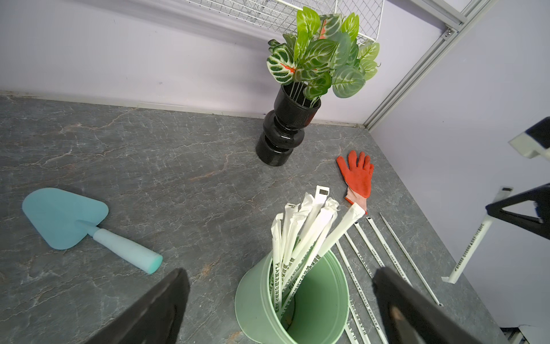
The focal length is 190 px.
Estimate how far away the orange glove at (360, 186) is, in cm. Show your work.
True span ~ 20.0 cm
Endpoints: (351, 150), (366, 210)
Span in pixels = sqrt((366 - 351)**2 + (210 - 150)**2) = 62 px
Distance = focal length * true span / span in pixels = 190 * 20.0 / 62 = 61.3 cm
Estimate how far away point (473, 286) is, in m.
0.57
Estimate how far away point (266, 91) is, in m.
0.56
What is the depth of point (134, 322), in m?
0.06
